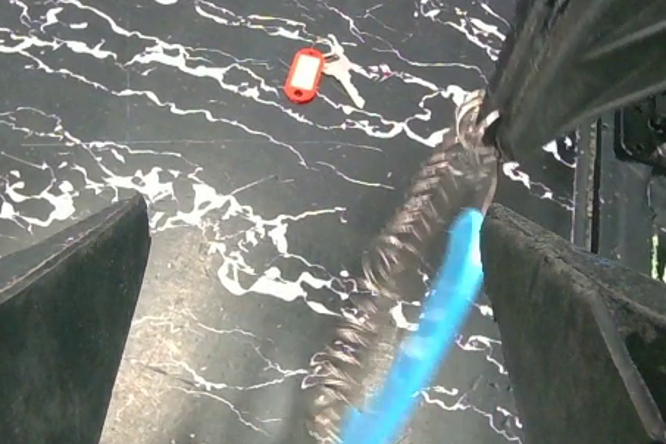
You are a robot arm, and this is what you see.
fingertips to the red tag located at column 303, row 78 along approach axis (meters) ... 0.222
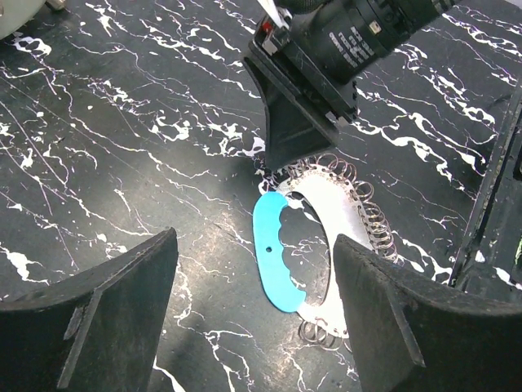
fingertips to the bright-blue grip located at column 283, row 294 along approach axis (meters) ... 0.040
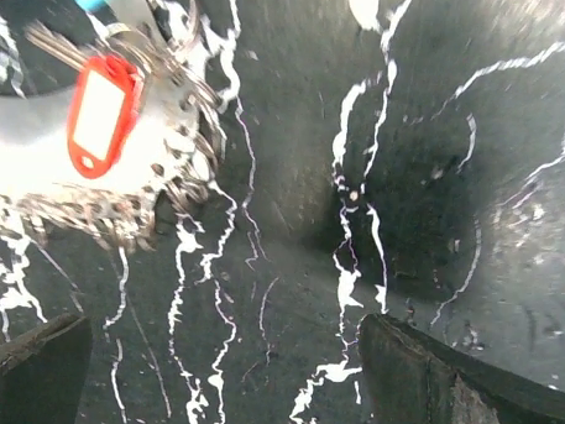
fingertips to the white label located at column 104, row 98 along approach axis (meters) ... 0.076
